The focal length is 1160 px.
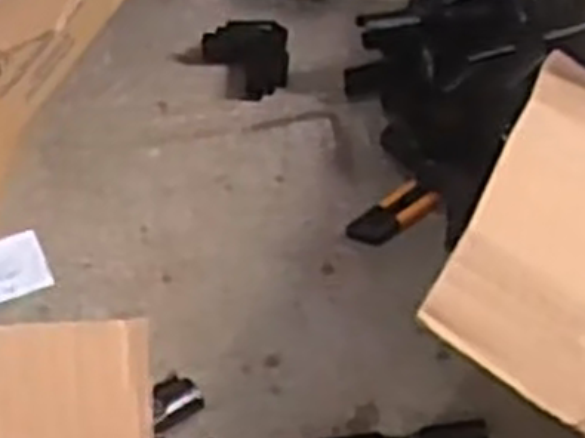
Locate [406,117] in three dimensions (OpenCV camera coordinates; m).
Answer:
(0.105, -0.094, 1.075)

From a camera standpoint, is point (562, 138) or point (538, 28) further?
point (538, 28)

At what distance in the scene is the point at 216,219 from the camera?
105.0 cm

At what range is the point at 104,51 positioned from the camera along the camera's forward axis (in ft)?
3.919

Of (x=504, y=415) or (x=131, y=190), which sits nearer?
(x=504, y=415)

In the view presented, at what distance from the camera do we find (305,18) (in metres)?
1.242

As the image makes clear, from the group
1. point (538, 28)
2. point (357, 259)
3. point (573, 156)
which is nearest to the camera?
point (573, 156)

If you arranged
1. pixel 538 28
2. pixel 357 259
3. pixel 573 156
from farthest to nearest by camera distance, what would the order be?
pixel 538 28 > pixel 357 259 > pixel 573 156

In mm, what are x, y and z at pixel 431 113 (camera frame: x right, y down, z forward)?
(125, -96, 1053)

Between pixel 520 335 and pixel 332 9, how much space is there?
569mm

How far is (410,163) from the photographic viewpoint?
1.060 m

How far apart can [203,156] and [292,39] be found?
190mm

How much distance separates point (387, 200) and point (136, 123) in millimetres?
268

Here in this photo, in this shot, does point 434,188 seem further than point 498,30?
No

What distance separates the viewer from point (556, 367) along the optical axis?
0.779m

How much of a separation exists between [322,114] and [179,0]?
0.767 feet

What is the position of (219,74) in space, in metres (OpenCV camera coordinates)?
(-0.073, -0.146, 1.165)

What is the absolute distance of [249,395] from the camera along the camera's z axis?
921mm

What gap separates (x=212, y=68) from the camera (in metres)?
1.172

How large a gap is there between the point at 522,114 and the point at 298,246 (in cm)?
24.9

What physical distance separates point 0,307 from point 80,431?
0.983 feet

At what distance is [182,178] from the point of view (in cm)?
108.5

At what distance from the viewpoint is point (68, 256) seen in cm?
102.5
